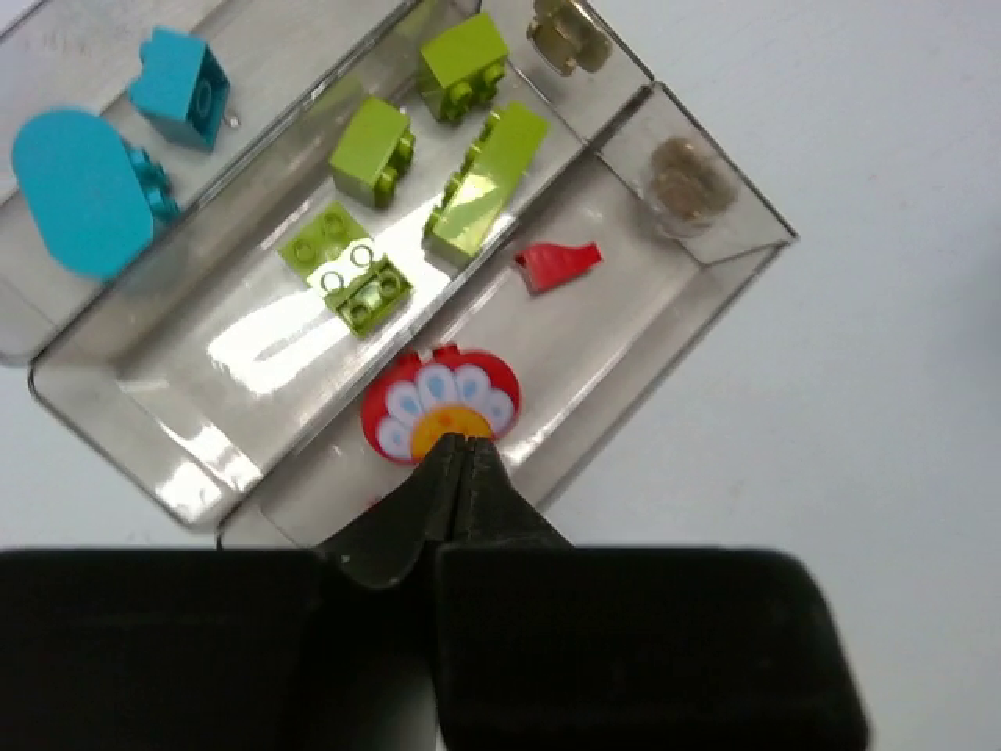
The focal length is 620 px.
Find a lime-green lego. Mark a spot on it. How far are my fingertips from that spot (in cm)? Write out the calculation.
Where the fingertips would meet: pixel (466, 450), depth ≈ 14.9 cm
Lime-green lego: pixel (460, 74), depth ≈ 24.0 cm
Ahead = object depth - fingertip depth = 24.0 - 14.9 = 9.1 cm
Right of the fingertips ≈ -0.6 cm
Down from the fingertips ≈ -13.7 cm
Straight-line distance = sqrt(ahead^2 + right^2 + down^2) = sqrt(9.1^2 + (-0.6)^2 + (-13.7)^2) = 16.5 cm
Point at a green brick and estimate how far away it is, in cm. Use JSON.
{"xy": [373, 155], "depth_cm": 23.5}
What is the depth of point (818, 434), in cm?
30.7
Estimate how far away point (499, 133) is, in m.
0.24
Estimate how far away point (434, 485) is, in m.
0.11
